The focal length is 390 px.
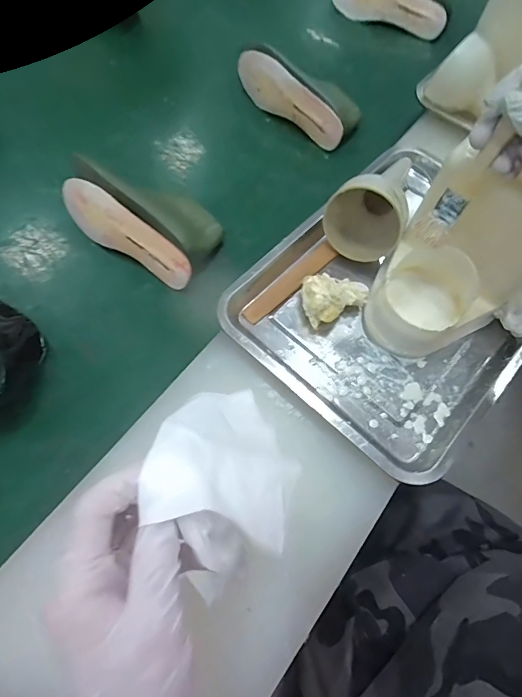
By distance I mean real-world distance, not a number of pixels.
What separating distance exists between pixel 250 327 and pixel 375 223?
20.6 cm

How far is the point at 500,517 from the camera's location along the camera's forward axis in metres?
0.502

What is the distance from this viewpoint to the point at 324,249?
0.485 meters

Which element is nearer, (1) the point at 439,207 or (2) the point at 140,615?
(2) the point at 140,615

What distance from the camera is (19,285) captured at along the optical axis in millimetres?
503

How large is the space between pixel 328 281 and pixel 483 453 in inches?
39.82

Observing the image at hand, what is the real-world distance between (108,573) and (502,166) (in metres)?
0.385

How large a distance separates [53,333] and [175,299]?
0.153 metres

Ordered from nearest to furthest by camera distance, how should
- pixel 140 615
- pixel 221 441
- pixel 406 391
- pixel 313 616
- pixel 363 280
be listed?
pixel 140 615
pixel 221 441
pixel 313 616
pixel 406 391
pixel 363 280

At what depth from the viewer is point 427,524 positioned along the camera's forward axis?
18.90 inches

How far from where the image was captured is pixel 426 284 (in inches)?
16.77

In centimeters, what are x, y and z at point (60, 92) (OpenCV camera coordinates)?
(-35.3, -45.2, 69.7)

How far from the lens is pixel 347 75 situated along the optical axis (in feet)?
2.449

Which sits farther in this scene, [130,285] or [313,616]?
[130,285]

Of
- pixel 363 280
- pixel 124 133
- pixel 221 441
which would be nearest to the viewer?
pixel 221 441

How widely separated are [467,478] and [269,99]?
109.5 centimetres

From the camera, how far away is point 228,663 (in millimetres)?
319

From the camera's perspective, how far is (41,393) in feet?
1.482

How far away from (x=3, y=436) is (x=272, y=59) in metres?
0.652

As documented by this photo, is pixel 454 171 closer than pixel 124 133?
Yes

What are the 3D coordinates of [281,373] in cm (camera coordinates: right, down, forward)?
(2.1, 2.6, 41.2)

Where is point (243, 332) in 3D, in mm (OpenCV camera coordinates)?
(-20, -18, 439)

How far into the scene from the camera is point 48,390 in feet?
1.496
